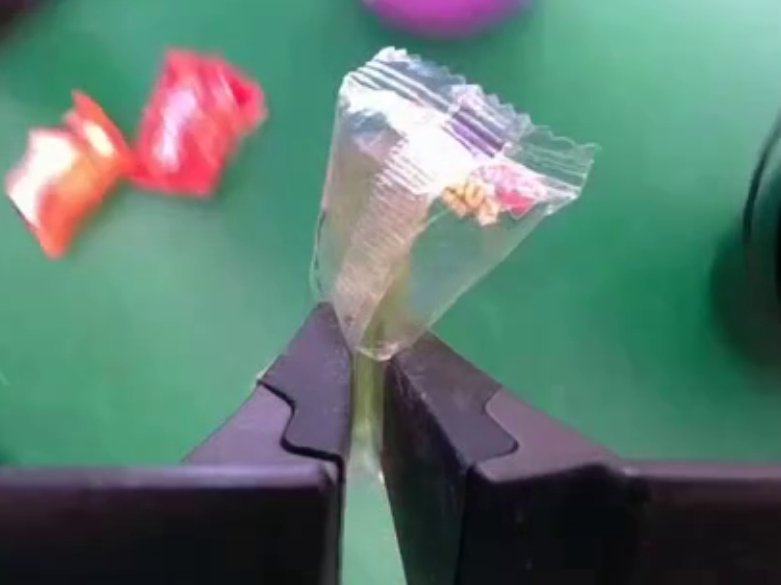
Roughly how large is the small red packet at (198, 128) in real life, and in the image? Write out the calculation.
Actual size ≈ 8.3 cm
Opposite edges: (174, 192), (224, 63)
Size in pixels = √((224 - 174)² + (192 - 63)²) = 138 px
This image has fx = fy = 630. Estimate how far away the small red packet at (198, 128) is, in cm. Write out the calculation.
Distance from the camera = focal length · actual size / size in pixels = 630 · 8.3 / 138 = 37.9 cm
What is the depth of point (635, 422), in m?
0.280
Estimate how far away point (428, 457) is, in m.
0.071
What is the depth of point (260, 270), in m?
0.338
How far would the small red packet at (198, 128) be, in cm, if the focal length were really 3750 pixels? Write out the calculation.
Distance from the camera = focal length · actual size / size in pixels = 3750 · 8.3 / 138 = 225.5 cm
